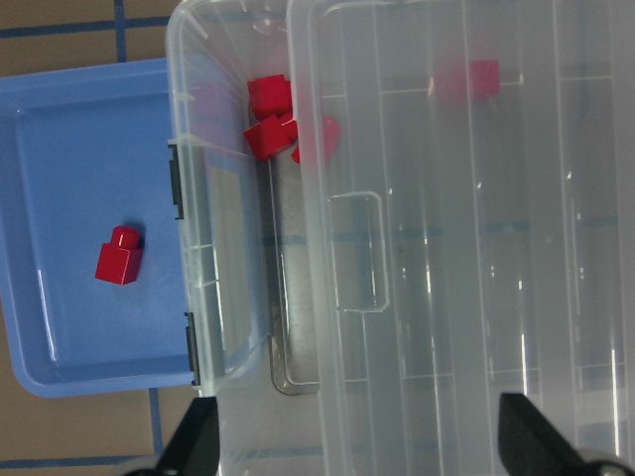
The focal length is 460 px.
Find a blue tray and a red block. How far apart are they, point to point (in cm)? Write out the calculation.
Blue tray: pixel (84, 133), depth ≈ 48.8 cm
Red block: pixel (120, 257), depth ≈ 47.0 cm
Difference across the image ≈ 13.9 cm
Depth difference = 48.8 - 47.0 = 1.8 cm
Distance = sqrt(difference across the image^2 + depth difference^2) = sqrt(13.9^2 + 1.8^2) = 14.0 cm
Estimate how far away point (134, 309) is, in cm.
50.1
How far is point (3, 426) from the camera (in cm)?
51.4
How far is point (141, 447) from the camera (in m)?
0.512
